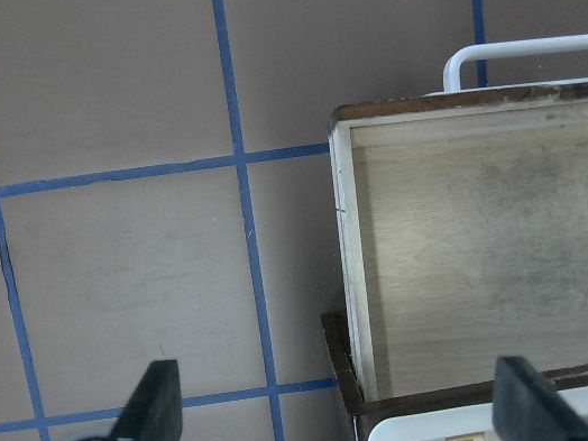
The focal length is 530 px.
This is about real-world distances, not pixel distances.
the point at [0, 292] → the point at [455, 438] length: 44.6 cm
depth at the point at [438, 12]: 49.6 cm
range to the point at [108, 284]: 51.9 cm
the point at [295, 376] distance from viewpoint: 53.4 cm
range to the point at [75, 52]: 49.3 cm
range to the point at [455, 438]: 28.9 cm
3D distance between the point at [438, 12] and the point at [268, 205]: 24.2 cm
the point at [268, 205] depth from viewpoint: 51.3 cm
